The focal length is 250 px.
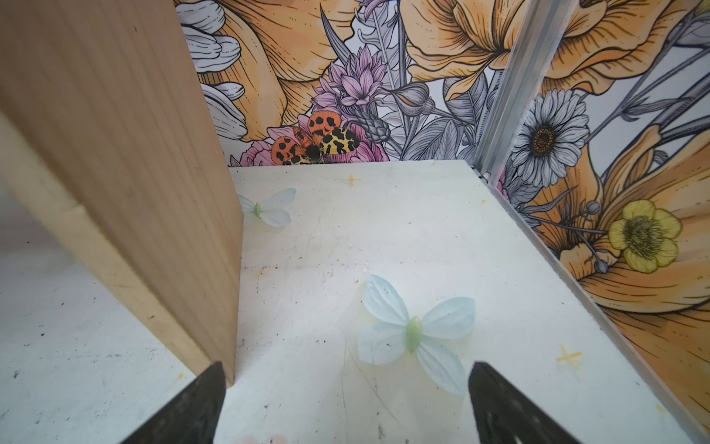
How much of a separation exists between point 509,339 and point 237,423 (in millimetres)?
222

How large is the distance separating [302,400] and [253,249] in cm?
15.5

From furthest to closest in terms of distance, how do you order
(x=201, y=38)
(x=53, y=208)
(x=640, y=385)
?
(x=201, y=38)
(x=640, y=385)
(x=53, y=208)

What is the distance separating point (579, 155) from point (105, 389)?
0.522 metres

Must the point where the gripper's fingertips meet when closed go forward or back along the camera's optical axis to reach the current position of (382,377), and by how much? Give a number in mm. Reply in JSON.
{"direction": "forward", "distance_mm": 97}

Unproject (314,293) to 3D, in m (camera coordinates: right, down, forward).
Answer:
(-0.033, 0.053, 0.240)

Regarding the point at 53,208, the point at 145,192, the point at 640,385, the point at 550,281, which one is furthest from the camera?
the point at 550,281

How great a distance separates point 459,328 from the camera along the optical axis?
0.219 metres

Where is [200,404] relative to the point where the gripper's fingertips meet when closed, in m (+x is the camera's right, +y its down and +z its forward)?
(-0.044, -0.002, -0.019)

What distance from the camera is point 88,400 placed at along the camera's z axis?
0.588ft

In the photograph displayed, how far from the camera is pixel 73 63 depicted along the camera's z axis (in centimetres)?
8.3

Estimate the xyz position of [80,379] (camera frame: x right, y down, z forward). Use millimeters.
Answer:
(-205, 103, 189)

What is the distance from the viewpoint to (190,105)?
7.31 inches

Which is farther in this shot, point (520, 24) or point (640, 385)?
point (520, 24)

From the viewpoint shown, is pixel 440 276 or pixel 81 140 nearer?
pixel 81 140

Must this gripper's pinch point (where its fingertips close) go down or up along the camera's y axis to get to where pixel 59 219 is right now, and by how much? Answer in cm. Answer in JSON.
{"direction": "up", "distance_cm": 5.5}

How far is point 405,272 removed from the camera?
26.2 centimetres

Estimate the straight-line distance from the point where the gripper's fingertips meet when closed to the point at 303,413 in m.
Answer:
0.109

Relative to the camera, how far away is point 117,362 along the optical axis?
0.198m

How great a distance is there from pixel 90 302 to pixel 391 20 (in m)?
0.455

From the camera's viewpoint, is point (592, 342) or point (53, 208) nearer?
point (53, 208)

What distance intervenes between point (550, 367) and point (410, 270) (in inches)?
5.20

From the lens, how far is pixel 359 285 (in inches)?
9.80

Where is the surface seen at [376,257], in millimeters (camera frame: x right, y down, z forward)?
(31, 24, 275)

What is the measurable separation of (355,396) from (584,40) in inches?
17.26

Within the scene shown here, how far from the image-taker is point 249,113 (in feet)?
1.281

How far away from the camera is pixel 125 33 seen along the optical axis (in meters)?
0.118
